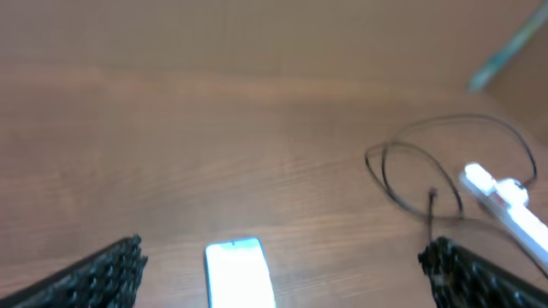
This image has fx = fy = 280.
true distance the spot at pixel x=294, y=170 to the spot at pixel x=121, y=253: 41.8 centimetres
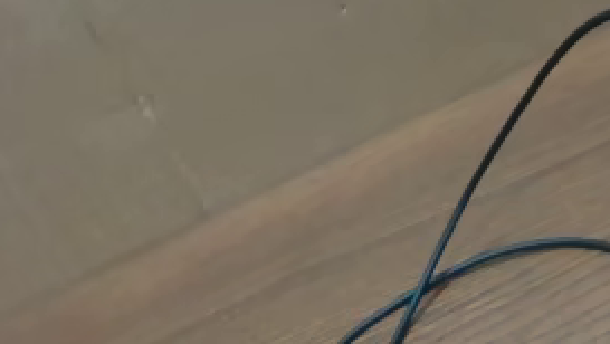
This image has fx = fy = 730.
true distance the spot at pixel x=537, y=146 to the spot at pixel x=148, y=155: 33.9 centimetres
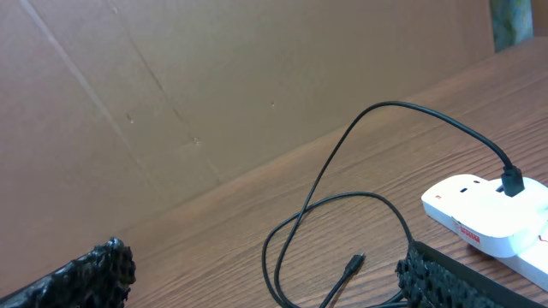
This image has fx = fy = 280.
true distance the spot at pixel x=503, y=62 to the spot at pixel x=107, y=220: 94.7 centimetres
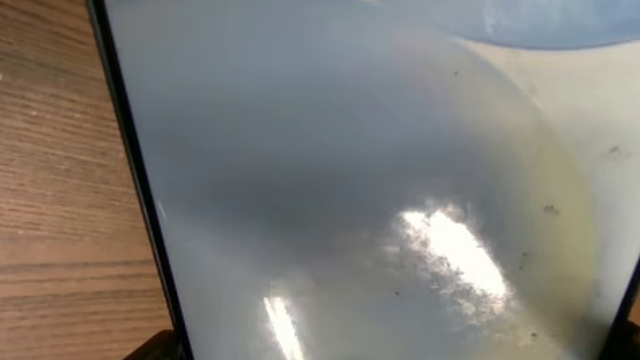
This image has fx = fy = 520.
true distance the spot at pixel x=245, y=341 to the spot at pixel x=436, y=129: 4.7 centimetres
